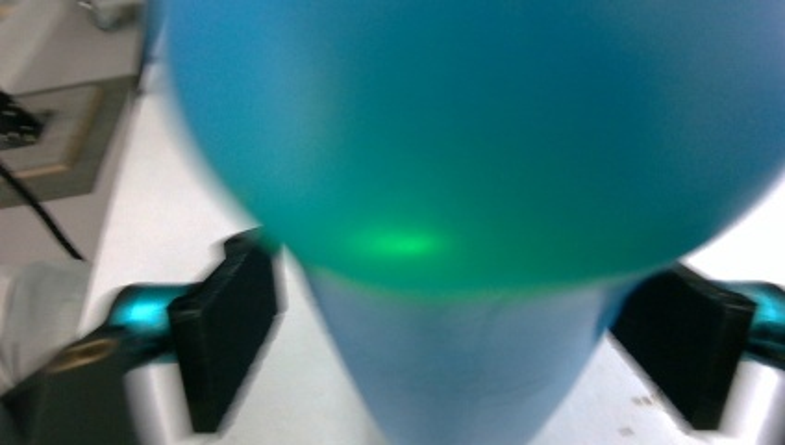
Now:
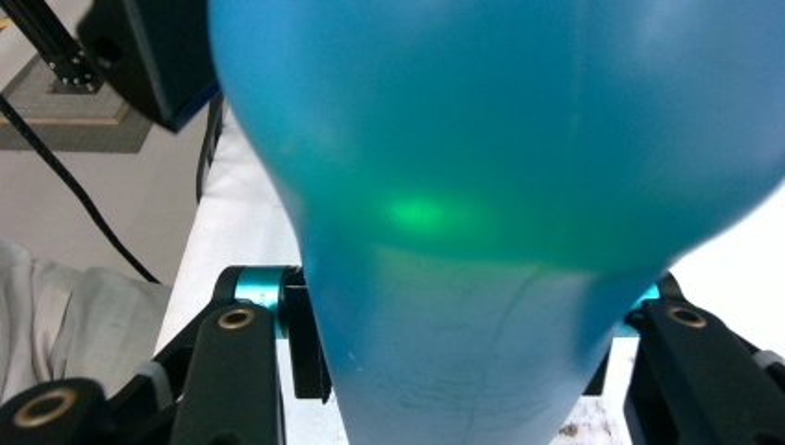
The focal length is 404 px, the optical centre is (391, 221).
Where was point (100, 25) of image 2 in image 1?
moved
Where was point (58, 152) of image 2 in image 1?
[6, 209]
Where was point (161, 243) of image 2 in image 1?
hidden
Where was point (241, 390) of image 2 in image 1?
on the gripper
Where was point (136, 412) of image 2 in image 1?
on the gripper
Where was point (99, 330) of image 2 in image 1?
[51, 309]
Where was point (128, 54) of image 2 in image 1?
moved
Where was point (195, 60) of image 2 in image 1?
moved
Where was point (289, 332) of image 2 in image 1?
on the gripper
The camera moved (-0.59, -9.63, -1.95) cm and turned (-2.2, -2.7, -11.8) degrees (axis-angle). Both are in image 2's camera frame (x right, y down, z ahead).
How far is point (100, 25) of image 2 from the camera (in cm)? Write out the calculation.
Match in image 1: it moved, so can't triangulate
Depth by eye ≈ 5.3 cm
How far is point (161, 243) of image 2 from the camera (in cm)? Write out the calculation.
Match in image 1: hidden, so can't triangulate
Depth by eye ≈ 106.9 cm
